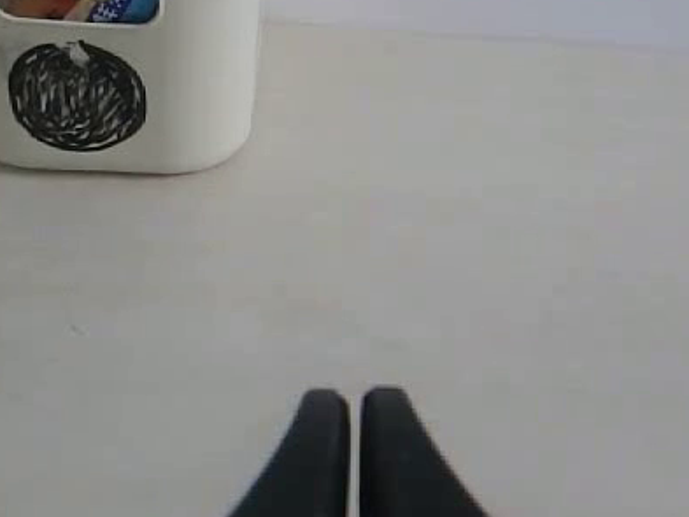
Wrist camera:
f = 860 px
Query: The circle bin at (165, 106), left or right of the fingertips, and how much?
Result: 10 centimetres left.
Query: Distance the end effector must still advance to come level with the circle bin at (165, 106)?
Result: 34 centimetres.
